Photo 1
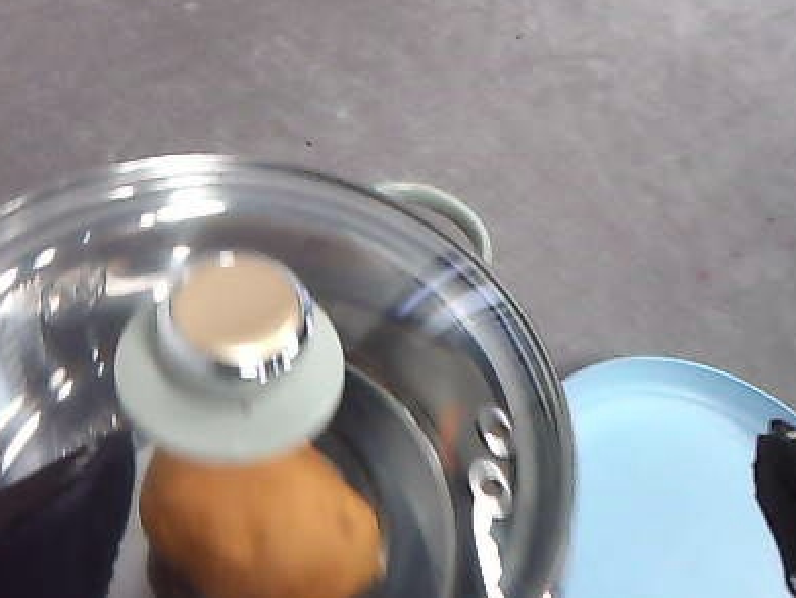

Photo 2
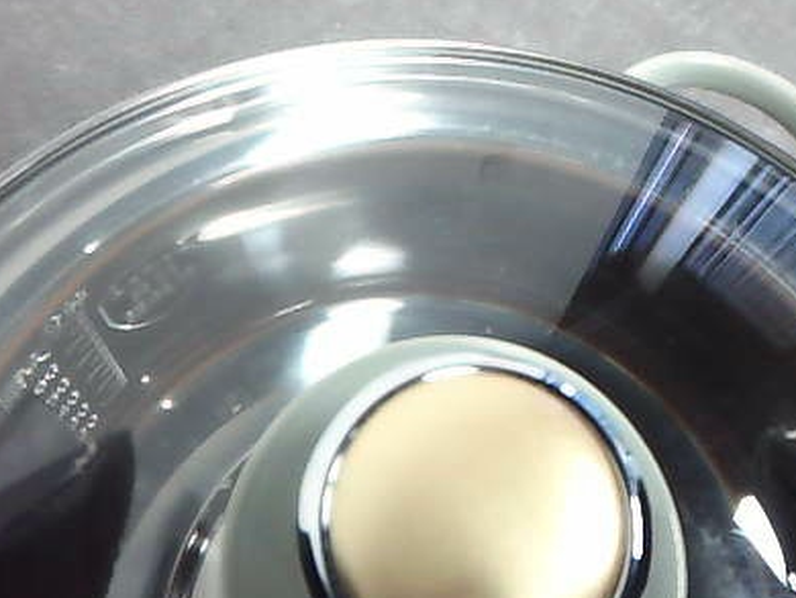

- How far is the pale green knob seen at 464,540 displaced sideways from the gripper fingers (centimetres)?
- Right: 0.2 centimetres.
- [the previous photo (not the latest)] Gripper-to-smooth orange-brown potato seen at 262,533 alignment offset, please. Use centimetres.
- Left: 6.6 centimetres, down: 13.2 centimetres.
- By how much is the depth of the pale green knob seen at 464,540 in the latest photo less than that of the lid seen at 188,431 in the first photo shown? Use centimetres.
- 16.0 centimetres.
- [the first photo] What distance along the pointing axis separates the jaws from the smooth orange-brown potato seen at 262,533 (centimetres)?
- About 16.0 centimetres.
